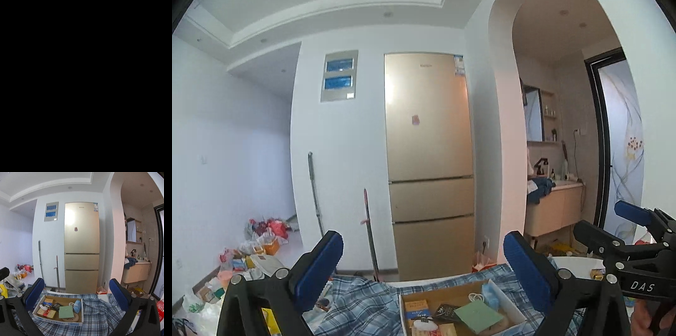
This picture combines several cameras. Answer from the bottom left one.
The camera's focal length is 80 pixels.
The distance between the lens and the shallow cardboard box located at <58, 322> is 22.8 cm.
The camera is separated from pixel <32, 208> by 199.2 cm.
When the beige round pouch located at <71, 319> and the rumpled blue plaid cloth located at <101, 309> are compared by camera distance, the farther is the rumpled blue plaid cloth.
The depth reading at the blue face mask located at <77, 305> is 35.8 cm.
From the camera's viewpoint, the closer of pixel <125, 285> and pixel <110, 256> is pixel <110, 256>.
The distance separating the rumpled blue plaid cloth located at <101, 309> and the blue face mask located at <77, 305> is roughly 13.8 cm.
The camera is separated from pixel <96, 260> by 114.8 cm.
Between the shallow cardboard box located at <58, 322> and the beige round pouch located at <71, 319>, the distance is 6.9 cm.
